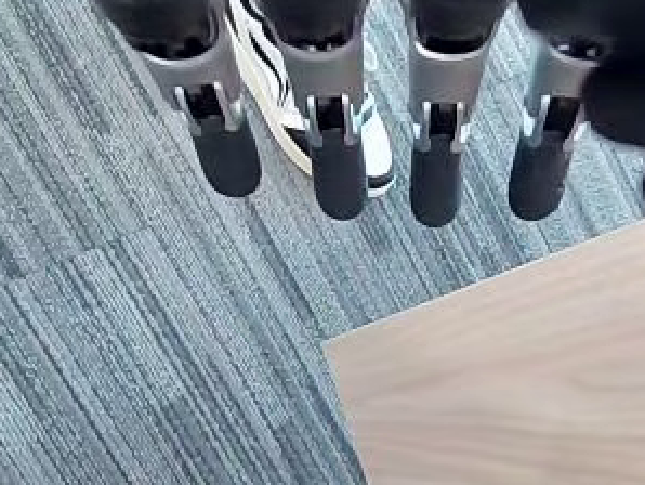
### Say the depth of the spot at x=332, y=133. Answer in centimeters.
15.2 centimeters.

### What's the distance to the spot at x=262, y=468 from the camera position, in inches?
24.3 inches.

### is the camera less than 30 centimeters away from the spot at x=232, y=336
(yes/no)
No.

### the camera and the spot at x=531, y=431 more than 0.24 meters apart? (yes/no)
Yes.

